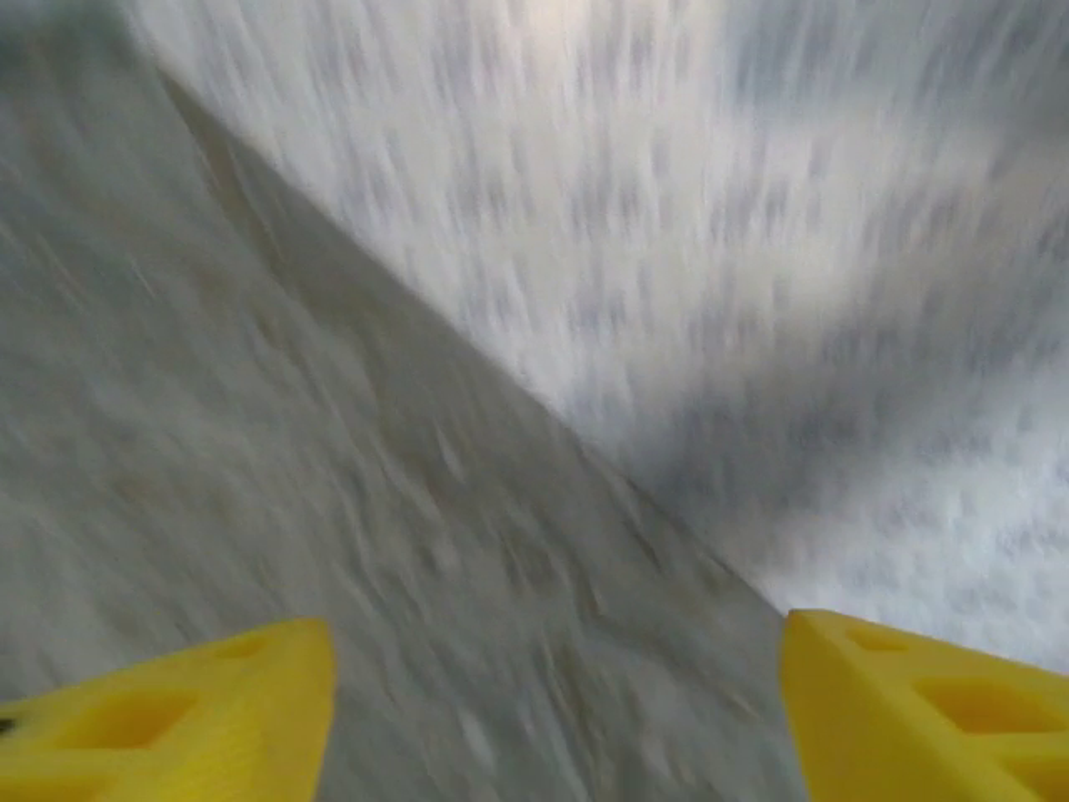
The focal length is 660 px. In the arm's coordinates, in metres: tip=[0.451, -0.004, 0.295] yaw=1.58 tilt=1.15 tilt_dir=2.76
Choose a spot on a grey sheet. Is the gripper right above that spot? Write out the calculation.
Grey sheet: pixel (251, 438)
Where the gripper would land: (125, 754)
Gap right in the picture ~ 0.014 m
Gap up in the picture ~ 0.157 m
Picture right, in the arm's axes = (cos(yaw), sin(yaw)) = (cos(1.58), sin(1.58)) = (-0.009, 1.000)
Picture up, in the arm's axes = (-sin(yaw), cos(yaw)) = (-1.000, -0.009)
Move = gap right * picture right + gap up * picture up = 0.014 * (-0.009, 1.000) + 0.157 * (-1.000, -0.009) = (-0.157, 0.013) m
Target = tip + move = (0.451, -0.004) + (-0.157, 0.013) = (0.294, 0.009) m
Distance to move = sqrt((-0.157)**2 + 0.013**2) = 0.158 m
Lined up (within 0.02 m)? 0.158 >= 0.02, so no
